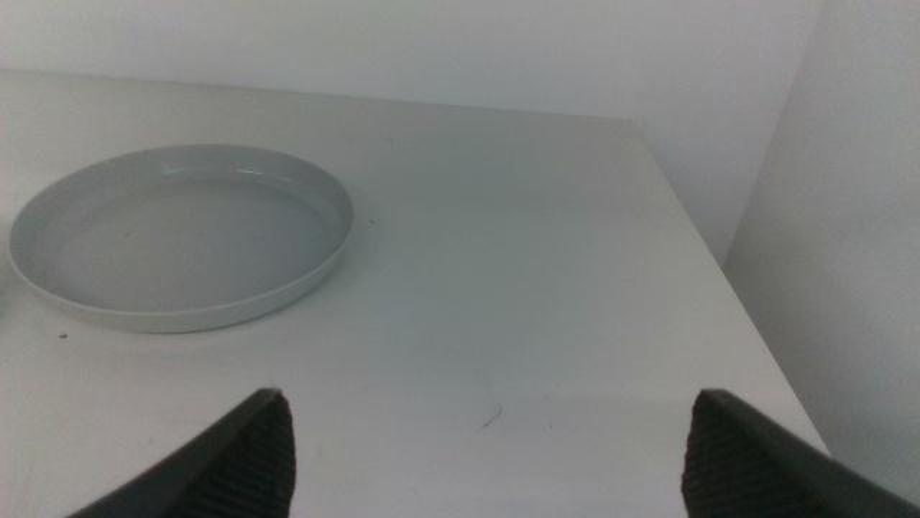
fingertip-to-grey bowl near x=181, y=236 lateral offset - Left by 0.178m
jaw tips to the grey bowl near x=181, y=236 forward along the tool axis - 0.277m
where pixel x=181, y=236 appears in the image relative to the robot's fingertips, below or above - Above
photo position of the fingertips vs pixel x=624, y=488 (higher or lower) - Higher
